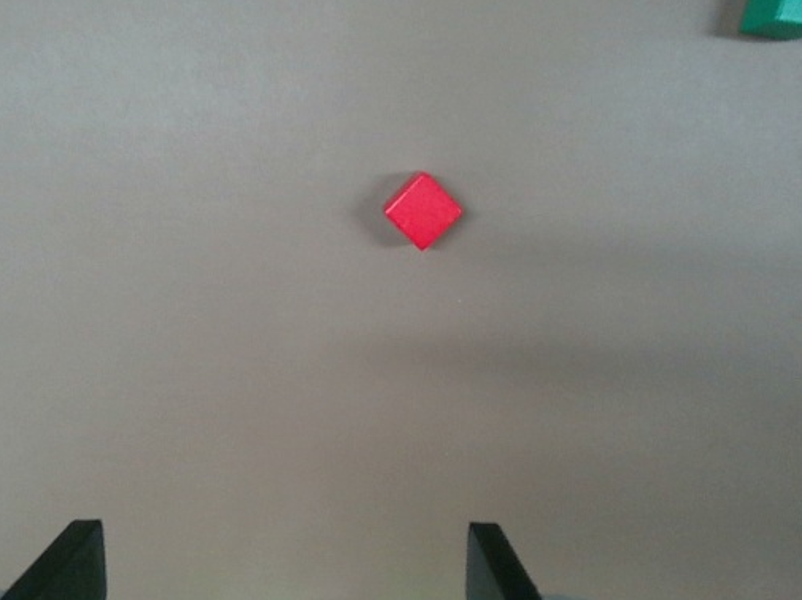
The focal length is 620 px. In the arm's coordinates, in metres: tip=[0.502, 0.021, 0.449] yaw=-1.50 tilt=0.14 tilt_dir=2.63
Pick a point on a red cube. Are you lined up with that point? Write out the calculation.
Red cube: at (424, 211)
Where the gripper would land: (349, 299)
Offset right in the image ≈ 0.068 m
Offset up in the image ≈ 0.084 m
Image right, in the arm's axes = (cos(yaw), sin(yaw)) = (cos(-1.50), sin(-1.50)) = (0.071, -0.997)
Image up, in the arm's axes = (-sin(yaw), cos(yaw)) = (0.997, 0.071)
Move = offset right × image right + offset up × image up = 0.068 × (0.071, -0.997) + 0.084 × (0.997, 0.071) = (0.089, -0.062) m
New position = tip + move = (0.502, 0.021) + (0.089, -0.062) = (0.591, -0.041) m
Length of the move = √(0.089² + (-0.062)²) = 0.108 m
Lined up (within 0.02 m)? 0.108 ≥ 0.02, so no
